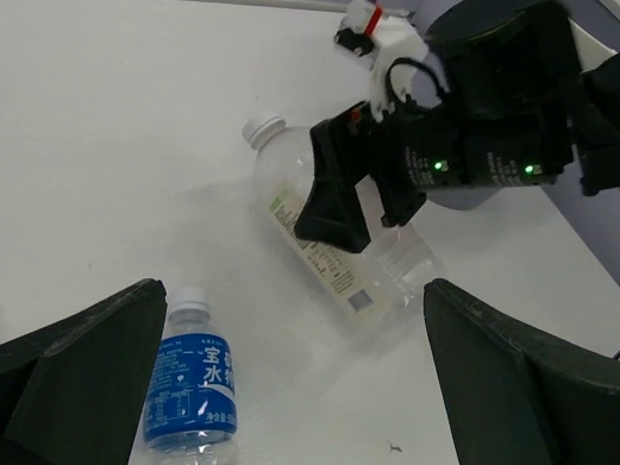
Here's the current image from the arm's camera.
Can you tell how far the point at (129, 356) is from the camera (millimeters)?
roughly 120mm
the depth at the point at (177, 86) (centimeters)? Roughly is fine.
roughly 55cm
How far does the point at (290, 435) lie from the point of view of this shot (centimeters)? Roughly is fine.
roughly 39cm
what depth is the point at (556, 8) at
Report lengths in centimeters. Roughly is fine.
roughly 23cm
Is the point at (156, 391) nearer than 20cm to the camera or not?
nope
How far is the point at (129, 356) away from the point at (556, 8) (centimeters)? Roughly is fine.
roughly 25cm
